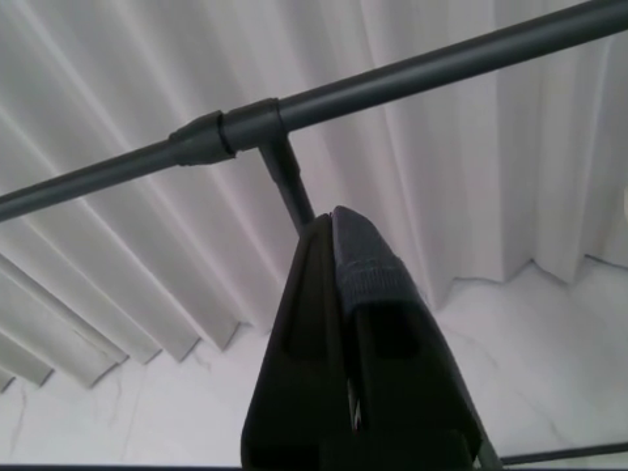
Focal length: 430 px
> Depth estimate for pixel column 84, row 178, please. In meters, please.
0.314 meters
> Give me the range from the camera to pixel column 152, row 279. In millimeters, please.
1272 millimeters
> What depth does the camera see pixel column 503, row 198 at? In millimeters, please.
1162 millimeters
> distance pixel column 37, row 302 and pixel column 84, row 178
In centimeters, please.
131.8 centimeters
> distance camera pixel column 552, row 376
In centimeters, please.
119.5 centimeters
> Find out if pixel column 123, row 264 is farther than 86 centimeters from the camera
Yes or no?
Yes
